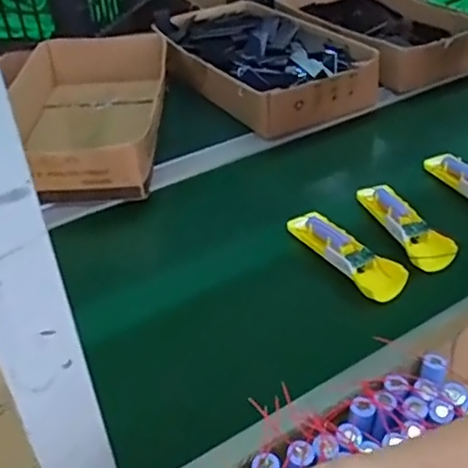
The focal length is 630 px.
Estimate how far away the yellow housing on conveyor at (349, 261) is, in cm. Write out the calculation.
Edges: (288, 220), (401, 292)
Actual span ≈ 15.1 cm
Span in pixels = sqrt((401 - 288)^2 + (292 - 220)^2) = 134 px
Depth = focal length * actual span / span in pixels = 630 * 15.1 / 134 = 71.0 cm
